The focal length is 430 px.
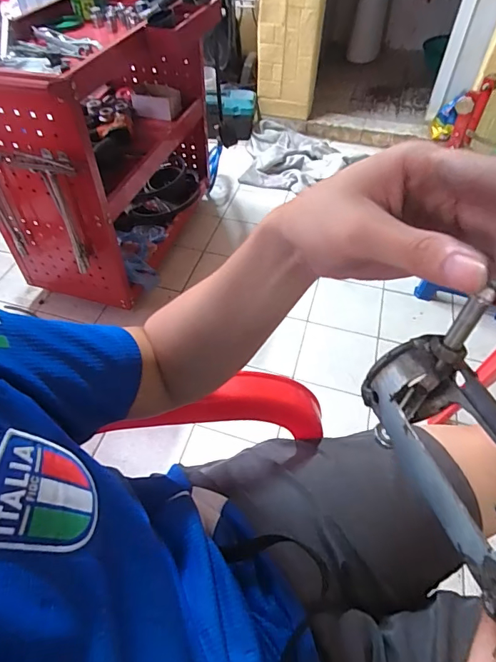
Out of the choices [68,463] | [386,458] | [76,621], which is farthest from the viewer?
[386,458]

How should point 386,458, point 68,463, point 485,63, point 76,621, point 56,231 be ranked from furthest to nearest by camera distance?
1. point 485,63
2. point 56,231
3. point 386,458
4. point 68,463
5. point 76,621

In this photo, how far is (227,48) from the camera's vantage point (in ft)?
5.586

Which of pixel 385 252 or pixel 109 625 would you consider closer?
pixel 385 252

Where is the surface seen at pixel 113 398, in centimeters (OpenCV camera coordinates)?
(-11.2, 5.4, 36.0)

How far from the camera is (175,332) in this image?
0.379 meters

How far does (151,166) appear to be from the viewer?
44.88 inches

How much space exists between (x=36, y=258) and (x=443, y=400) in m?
1.117

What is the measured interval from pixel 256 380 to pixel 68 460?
266 mm

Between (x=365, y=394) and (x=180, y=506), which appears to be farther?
(x=180, y=506)

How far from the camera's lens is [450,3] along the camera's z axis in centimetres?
195.9

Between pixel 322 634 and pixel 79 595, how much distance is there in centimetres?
23.8

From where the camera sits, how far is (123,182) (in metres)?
0.996

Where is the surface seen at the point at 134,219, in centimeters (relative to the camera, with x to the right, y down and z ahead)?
(-37.6, -37.1, 137.3)

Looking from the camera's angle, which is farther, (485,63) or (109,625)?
(485,63)

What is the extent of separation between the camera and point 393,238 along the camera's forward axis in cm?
19.4

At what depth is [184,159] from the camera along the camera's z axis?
1.469 meters

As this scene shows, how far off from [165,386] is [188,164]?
4.105 feet

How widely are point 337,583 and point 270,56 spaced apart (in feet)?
5.948

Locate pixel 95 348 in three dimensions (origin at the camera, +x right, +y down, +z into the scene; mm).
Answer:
(-122, 12, 343)

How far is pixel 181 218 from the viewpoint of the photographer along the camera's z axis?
136.5 cm

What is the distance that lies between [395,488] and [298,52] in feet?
5.493

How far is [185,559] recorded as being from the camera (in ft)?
1.266
